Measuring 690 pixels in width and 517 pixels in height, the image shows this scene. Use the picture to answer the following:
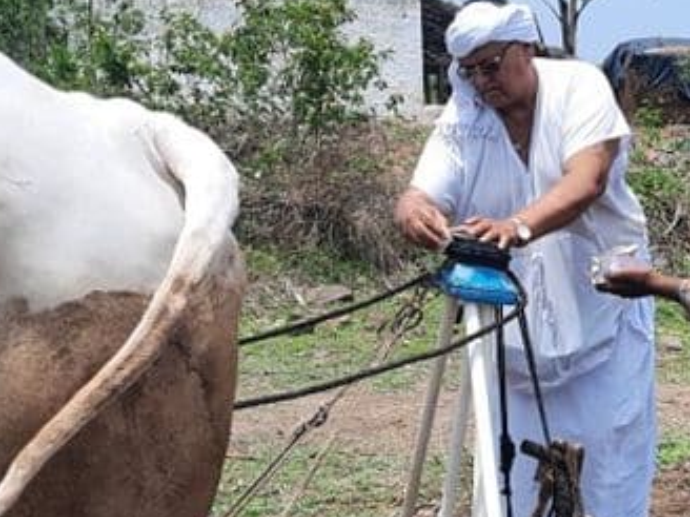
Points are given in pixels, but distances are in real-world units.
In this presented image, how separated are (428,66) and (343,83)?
26.5 feet

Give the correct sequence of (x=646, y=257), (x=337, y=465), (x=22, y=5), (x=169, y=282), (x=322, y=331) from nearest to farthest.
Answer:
(x=169, y=282)
(x=646, y=257)
(x=337, y=465)
(x=322, y=331)
(x=22, y=5)

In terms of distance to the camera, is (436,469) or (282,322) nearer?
(436,469)

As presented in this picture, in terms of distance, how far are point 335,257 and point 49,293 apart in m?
7.35

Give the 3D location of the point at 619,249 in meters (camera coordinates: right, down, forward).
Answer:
(0.74, -0.03, 3.12)

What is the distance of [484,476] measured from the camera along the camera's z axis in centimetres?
245

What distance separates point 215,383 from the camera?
2041 mm

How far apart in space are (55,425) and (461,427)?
1524 mm

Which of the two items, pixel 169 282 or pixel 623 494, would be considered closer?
pixel 169 282

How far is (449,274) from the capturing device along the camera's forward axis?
2.69 meters

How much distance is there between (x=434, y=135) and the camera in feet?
11.5

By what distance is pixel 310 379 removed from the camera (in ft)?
21.5

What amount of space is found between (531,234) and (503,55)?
22.1 inches

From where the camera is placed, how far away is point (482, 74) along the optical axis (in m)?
3.21

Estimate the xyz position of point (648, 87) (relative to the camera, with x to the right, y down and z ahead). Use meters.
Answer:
(4.92, -2.80, 18.87)

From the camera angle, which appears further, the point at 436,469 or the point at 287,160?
the point at 287,160

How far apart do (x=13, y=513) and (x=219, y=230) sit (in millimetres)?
529

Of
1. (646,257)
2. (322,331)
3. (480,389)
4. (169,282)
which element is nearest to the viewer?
(169,282)

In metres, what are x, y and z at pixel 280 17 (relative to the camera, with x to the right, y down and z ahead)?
(-0.47, -1.83, 9.34)

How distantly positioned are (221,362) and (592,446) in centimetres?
179

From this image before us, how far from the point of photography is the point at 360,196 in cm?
928

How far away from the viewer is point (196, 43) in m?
9.46

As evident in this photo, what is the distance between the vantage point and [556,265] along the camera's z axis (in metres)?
3.41
